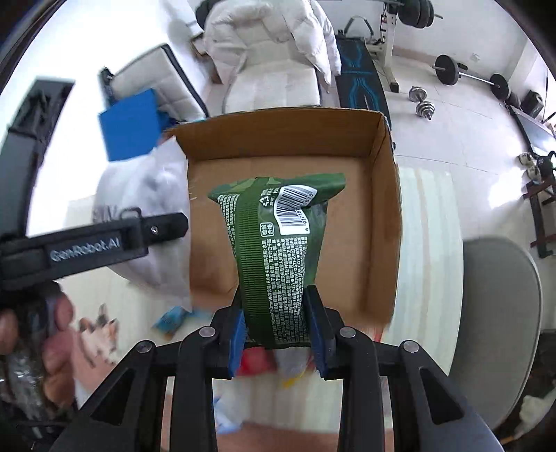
### Camera-to-spot at pixel (353, 213) range? A rough figure will do.
303 millimeters

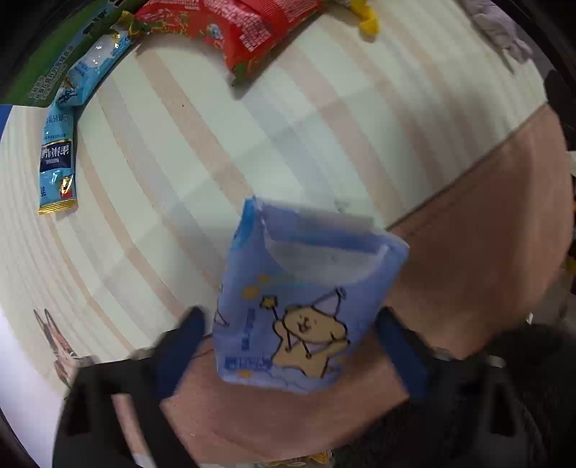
### Camera-to-spot at pixel (261, 77) range? A rough figure will do.
78 millimeters

